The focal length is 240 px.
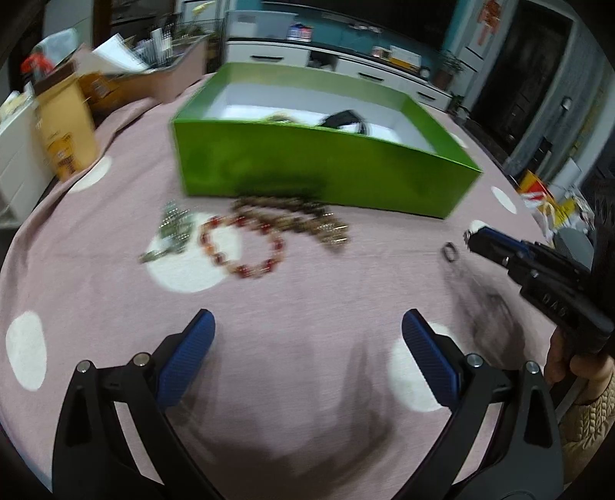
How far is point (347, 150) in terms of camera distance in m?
0.162

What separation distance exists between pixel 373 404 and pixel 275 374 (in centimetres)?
6.5

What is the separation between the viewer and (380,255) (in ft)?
0.617

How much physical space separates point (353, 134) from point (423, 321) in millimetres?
127

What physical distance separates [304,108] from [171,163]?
212mm

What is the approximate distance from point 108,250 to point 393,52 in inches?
95.71

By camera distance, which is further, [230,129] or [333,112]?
[333,112]

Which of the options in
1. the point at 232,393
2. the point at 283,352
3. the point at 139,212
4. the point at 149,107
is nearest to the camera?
the point at 232,393

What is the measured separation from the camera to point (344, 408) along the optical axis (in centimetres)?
11.5

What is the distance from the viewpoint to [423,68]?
159.0 cm

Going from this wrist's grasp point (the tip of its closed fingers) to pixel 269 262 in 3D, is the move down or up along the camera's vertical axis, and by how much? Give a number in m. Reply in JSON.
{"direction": "up", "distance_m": 0.022}

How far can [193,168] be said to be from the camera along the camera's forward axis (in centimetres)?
16.1

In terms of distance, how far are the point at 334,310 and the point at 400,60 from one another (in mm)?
2406

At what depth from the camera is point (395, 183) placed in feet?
0.627

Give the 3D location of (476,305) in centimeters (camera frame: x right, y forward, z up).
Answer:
(16.1, 17.7, -5.9)

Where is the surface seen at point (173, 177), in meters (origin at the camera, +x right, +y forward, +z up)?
(-0.129, 0.195, 0.064)

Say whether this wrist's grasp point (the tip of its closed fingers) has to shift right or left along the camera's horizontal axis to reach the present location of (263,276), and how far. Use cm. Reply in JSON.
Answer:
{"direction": "left", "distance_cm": 2.9}

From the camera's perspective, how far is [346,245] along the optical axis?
0.615 feet

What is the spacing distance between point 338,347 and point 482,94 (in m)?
3.226

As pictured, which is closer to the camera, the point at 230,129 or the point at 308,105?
the point at 230,129

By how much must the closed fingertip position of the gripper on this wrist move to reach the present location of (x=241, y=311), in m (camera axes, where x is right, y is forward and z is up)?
(-0.041, 0.010, -0.008)

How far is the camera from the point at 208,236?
166mm

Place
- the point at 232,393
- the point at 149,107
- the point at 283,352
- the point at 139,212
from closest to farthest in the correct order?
the point at 232,393
the point at 283,352
the point at 139,212
the point at 149,107

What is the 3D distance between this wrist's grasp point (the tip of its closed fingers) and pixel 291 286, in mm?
30

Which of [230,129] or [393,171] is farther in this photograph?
[393,171]

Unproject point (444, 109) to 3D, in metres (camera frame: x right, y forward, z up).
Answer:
(1.378, 1.799, 1.355)

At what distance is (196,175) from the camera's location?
16.8 centimetres
